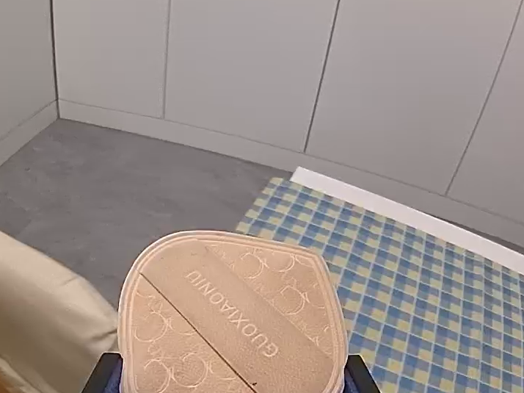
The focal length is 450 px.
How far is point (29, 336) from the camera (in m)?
0.354
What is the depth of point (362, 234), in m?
0.533
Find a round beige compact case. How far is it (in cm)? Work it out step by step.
Location: (229, 325)
Edges: (118, 330), (345, 344)
Apparent size = sqrt((345 - 118)**2 + (344 - 330)**2) = 227 px
Actual size ~ 6.1 cm
Depth = focal length * actual size / apparent size = 450 * 6.1 / 227 = 12.1 cm
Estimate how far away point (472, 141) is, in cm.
115.0
